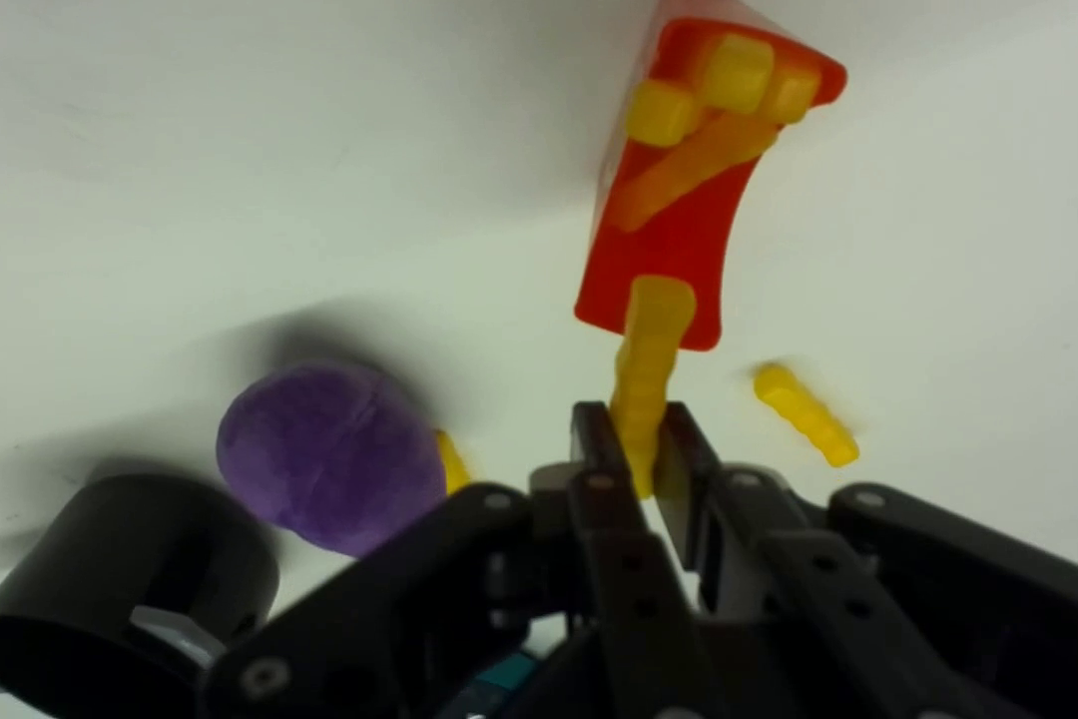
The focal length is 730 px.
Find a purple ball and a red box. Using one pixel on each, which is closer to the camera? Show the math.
Purple ball: pixel (331, 453), depth ≈ 25.1 cm
Red box: pixel (684, 241), depth ≈ 18.8 cm
Compare the depths: 18.8 < 25.1
Answer: red box
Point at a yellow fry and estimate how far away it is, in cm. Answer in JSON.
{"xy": [653, 335], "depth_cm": 15.1}
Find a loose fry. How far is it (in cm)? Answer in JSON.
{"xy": [805, 414], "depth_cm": 27.3}
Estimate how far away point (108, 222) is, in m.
0.261
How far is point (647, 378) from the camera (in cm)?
15.7
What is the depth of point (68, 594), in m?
0.287
